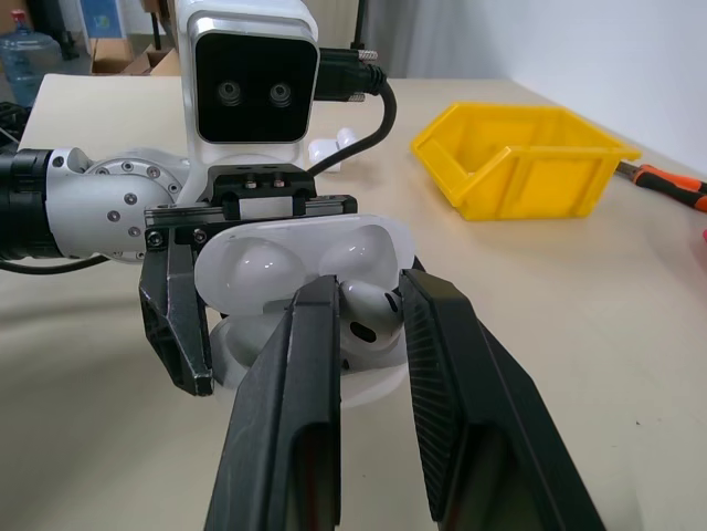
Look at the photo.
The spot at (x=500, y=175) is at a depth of 39.6 centimeters.
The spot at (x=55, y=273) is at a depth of 28.4 centimeters.
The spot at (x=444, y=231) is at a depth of 39.2 centimeters.
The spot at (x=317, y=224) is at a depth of 11.3 centimeters.
